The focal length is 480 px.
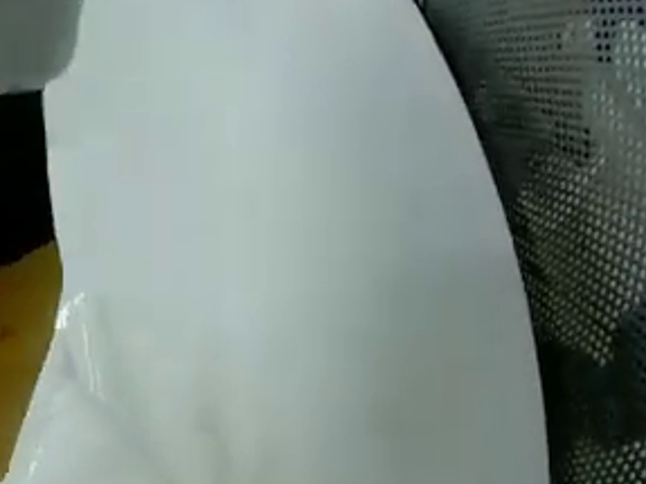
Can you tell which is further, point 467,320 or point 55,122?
point 55,122

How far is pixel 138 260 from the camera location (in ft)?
0.623

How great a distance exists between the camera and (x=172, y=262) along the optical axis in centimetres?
18.4

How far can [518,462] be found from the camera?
119 mm

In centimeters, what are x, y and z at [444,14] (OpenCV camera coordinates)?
(6.4, -11.0, 20.7)

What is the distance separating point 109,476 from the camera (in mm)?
144

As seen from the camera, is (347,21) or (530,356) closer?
(530,356)

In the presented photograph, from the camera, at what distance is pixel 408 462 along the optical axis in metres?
0.126

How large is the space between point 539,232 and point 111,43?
0.977 ft

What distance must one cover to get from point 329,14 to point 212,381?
19.6 cm

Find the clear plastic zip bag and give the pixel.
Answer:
(109, 462)

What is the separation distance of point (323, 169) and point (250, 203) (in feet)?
0.103

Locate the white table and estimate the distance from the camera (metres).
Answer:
(302,124), 0.202 metres

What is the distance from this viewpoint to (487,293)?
0.146 m

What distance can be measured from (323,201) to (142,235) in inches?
3.14

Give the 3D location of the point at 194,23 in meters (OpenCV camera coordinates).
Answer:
(-0.072, -0.142, 0.275)

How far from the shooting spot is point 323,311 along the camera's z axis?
15.7cm

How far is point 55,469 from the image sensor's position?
0.493ft
